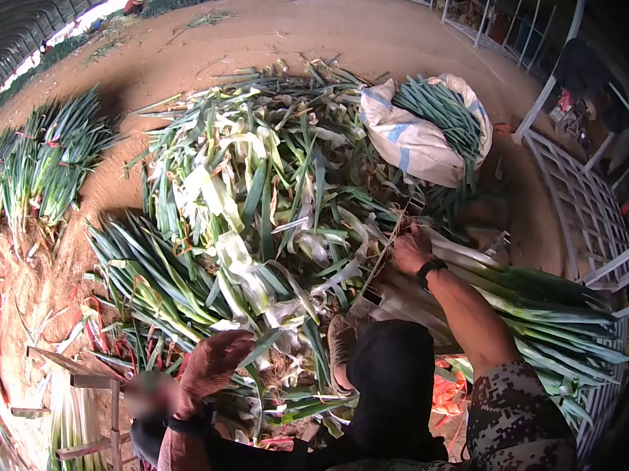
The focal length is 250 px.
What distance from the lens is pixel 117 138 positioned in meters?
1.148

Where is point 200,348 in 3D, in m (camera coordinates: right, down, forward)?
(-0.164, 0.171, 0.320)

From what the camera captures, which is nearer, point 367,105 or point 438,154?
point 438,154

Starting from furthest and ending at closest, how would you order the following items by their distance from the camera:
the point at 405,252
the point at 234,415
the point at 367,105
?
the point at 367,105, the point at 234,415, the point at 405,252

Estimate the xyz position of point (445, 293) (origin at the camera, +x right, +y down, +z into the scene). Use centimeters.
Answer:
(21.8, 9.4, 36.7)

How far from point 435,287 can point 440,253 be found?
0.211 meters

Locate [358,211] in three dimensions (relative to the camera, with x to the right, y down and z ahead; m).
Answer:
(0.163, -0.088, 0.915)

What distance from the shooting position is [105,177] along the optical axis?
1.013 metres

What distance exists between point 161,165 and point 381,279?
1.052 metres

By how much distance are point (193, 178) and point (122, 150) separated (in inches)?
34.38

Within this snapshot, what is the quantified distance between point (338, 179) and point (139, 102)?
163.6cm

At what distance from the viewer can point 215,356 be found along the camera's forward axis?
0.314m

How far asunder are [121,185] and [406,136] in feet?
4.474

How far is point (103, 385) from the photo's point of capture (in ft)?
1.478

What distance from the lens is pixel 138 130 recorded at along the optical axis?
1.158 metres

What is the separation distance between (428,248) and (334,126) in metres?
0.810

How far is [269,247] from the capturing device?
29.90 inches

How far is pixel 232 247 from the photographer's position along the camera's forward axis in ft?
2.245

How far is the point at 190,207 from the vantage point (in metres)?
0.793

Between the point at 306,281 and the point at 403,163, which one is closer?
the point at 306,281

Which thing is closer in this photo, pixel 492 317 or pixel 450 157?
pixel 492 317

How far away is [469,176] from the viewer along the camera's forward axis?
94.4 centimetres

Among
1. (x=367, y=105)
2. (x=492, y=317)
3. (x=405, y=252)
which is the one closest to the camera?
(x=492, y=317)
